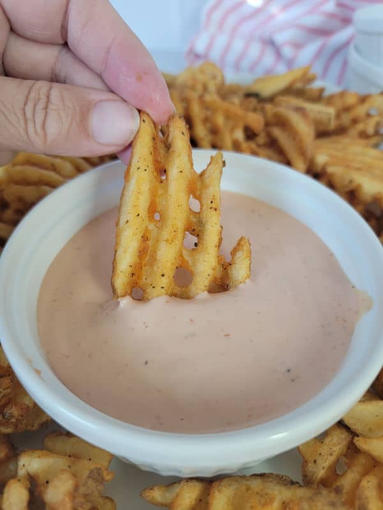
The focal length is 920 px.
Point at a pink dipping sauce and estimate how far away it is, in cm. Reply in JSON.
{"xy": [201, 332], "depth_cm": 21.4}
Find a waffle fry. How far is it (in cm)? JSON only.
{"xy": [173, 220], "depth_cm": 22.1}
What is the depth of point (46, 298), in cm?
23.3
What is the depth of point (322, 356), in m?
0.215
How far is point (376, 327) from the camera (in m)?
0.217
